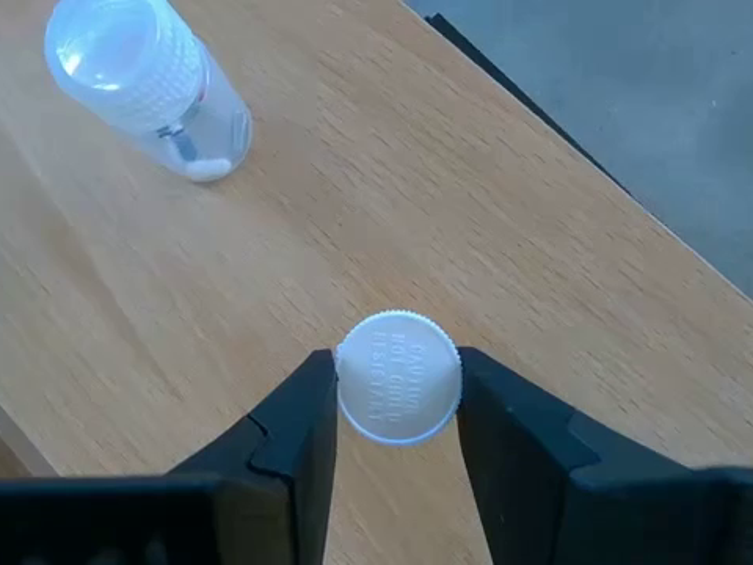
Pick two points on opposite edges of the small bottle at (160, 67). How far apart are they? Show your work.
Actual span ≈ 3.0 cm
Edges: (116, 126), (189, 29)
Span in the image = √((189 − 116)² + (126 − 29)²) = 121 px
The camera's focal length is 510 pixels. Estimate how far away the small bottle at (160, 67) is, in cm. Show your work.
Distance from the camera = focal length × actual span ÷ span in the image = 510 × 3.0 ÷ 121 = 12.6 cm
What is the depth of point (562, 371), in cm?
14.6
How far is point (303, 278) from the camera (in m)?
0.155
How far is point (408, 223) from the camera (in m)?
0.153
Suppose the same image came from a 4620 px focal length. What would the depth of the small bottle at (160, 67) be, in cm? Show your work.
Distance from the camera = focal length × actual span ÷ span in the image = 4620 × 3.0 ÷ 121 = 114.5 cm
